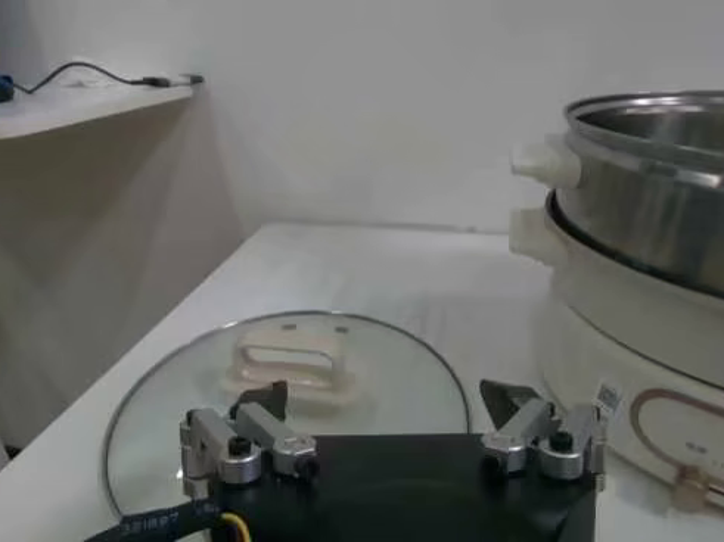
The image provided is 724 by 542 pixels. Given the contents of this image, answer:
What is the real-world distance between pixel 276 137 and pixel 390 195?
192 mm

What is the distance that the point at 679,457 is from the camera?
0.290 m

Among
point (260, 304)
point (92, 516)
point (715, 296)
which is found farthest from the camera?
point (260, 304)

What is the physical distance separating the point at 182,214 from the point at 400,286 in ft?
1.467

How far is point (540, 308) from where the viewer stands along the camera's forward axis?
526 millimetres

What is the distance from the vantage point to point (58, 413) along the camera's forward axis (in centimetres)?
114.4

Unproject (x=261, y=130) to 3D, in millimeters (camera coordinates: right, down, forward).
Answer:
(-152, -213, 733)

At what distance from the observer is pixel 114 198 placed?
0.842 m

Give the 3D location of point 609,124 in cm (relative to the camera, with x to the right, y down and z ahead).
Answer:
(21.5, -12.7, 42.0)

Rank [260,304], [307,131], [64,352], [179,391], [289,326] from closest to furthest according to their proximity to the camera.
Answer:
[179,391], [289,326], [260,304], [307,131], [64,352]

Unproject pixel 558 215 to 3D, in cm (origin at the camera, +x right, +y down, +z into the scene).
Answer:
(14.3, -4.0, 35.5)

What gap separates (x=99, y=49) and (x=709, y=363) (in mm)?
851

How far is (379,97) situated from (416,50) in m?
0.077

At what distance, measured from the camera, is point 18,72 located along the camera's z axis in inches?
30.51

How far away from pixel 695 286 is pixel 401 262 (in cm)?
40.3

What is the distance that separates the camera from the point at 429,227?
2.419 feet

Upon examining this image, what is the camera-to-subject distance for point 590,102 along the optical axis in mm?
404

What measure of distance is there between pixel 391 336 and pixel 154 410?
22.0cm

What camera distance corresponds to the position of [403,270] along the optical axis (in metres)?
0.619

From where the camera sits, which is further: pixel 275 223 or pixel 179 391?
pixel 275 223

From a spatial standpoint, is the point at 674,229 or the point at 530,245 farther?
the point at 530,245

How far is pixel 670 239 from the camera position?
25.9 centimetres

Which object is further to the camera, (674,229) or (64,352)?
(64,352)
